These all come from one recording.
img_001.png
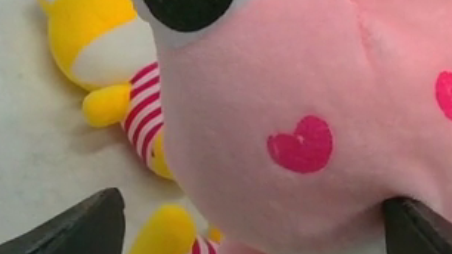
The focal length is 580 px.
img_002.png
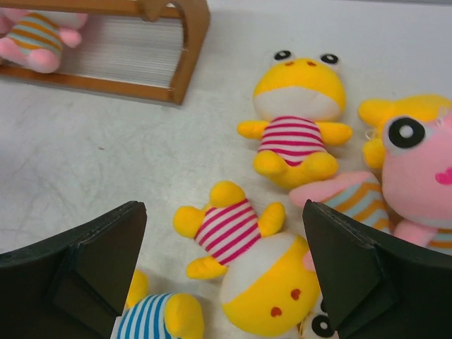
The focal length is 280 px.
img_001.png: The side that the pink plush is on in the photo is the right.
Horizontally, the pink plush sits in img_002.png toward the right.
